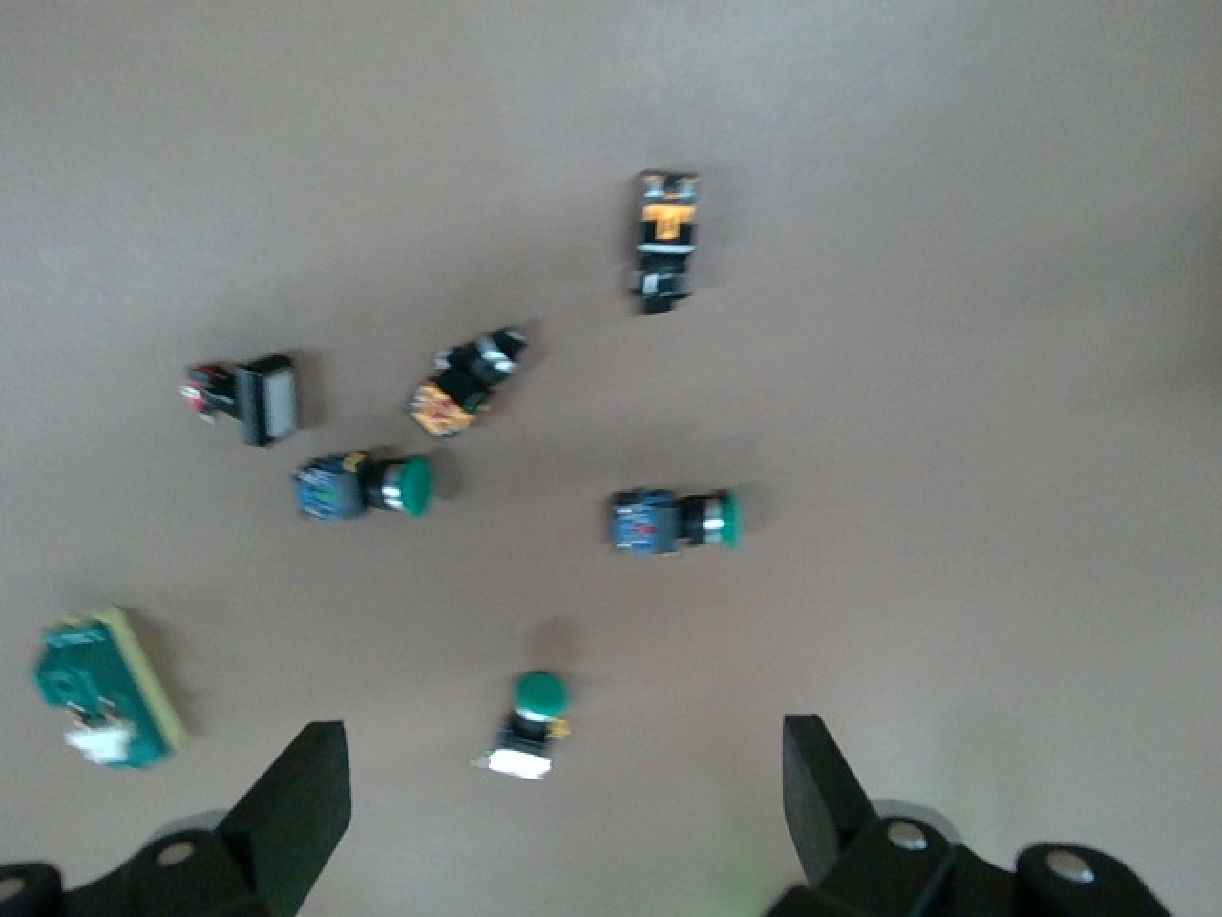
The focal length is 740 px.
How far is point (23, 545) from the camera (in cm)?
50.9
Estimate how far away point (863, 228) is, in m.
0.421
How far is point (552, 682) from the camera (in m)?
0.531
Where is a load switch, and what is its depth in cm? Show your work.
Pixel: (107, 688)
Edges: (65, 619), (141, 767)
Size in the image = sqrt((141 - 65)**2 + (767 - 619)**2) = 166 px
Physical size ~ 12.3 cm
Distance = focal length * physical size / size in the image = 740 * 12.3 / 166 = 54.8 cm
